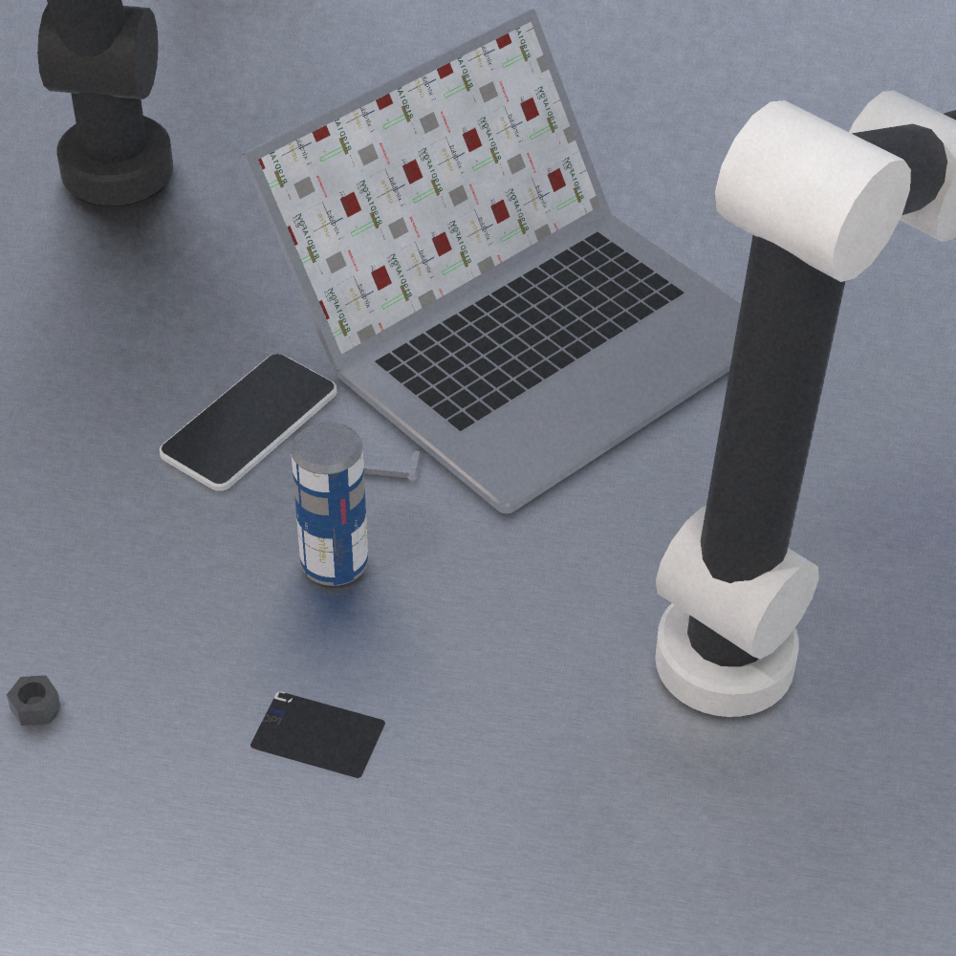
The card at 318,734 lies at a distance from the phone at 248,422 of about 0.3 meters.
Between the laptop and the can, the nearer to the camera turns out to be the can.
